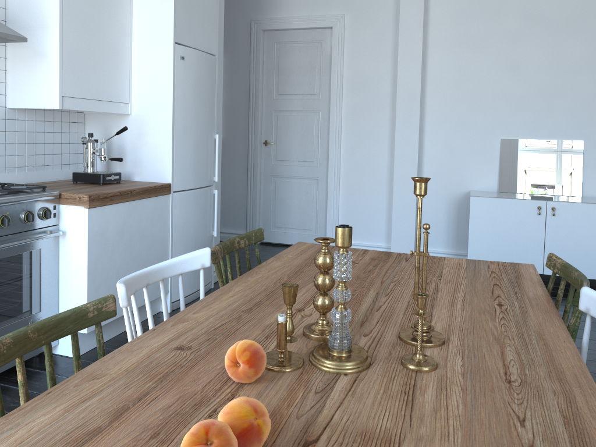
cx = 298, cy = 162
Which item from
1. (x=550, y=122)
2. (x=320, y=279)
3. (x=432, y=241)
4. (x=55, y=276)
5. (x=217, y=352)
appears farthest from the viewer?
(x=432, y=241)

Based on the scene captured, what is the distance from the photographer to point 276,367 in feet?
3.60

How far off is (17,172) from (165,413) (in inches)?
104

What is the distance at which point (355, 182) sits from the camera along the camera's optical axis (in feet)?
17.4

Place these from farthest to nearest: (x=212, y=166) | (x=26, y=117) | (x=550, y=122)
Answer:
(x=550, y=122)
(x=212, y=166)
(x=26, y=117)

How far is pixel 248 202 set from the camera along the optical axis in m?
5.68

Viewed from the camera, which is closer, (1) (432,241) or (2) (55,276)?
(2) (55,276)

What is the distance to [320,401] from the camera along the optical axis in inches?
38.4

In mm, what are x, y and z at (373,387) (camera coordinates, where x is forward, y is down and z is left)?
(1039, 456, -154)

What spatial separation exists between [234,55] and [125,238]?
10.4ft

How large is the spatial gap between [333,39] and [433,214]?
2.04m

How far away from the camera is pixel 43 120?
325 centimetres

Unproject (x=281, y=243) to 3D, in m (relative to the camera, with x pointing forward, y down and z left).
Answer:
(5.88, 0.93, 0.19)

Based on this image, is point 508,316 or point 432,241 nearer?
point 508,316

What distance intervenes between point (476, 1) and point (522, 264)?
3.48 meters

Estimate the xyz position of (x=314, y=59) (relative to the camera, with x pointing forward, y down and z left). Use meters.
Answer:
(5.45, -1.10, -0.17)

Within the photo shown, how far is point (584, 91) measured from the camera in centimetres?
461

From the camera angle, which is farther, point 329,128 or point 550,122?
point 329,128

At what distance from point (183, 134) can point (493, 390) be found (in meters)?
2.81

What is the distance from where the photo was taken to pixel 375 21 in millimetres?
5180

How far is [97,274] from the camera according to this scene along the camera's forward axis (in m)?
2.77

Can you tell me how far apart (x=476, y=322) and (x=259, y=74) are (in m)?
4.48

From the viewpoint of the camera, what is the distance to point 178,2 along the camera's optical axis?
11.2 ft
